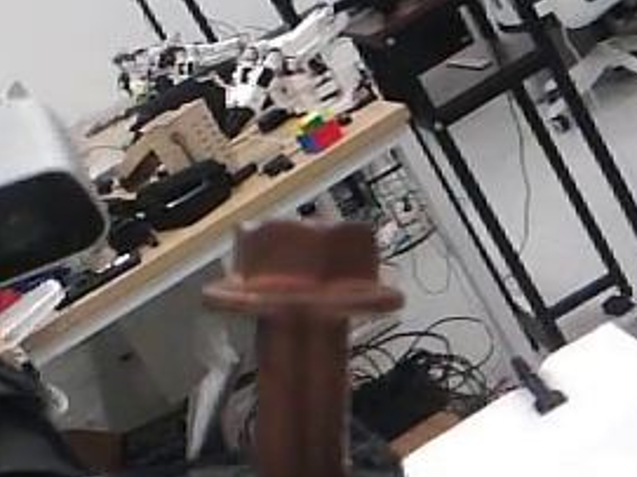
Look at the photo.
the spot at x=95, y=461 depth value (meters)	2.3
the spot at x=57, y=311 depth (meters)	1.9
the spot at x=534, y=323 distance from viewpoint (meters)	2.4
